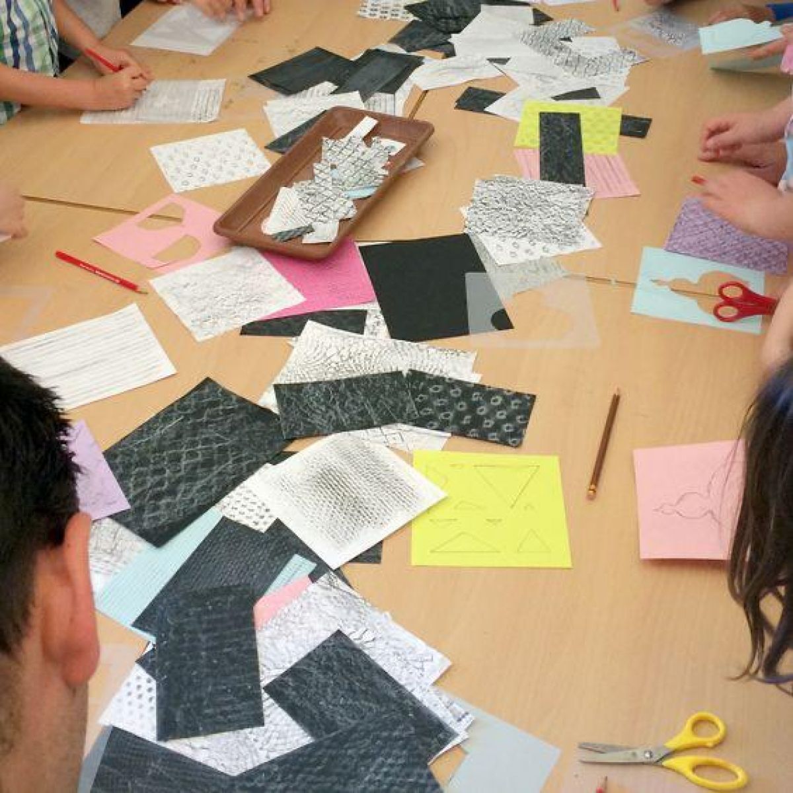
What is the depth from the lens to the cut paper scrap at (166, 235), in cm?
149.8
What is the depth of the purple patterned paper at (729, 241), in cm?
146.8
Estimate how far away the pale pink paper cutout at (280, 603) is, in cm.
102.6
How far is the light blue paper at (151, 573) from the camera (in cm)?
105.5
